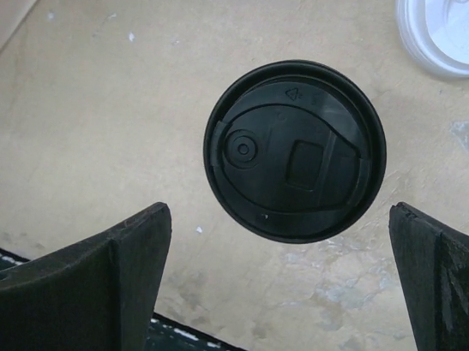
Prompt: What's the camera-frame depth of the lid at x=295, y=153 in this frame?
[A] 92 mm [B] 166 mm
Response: B

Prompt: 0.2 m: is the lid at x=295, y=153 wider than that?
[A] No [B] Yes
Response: A

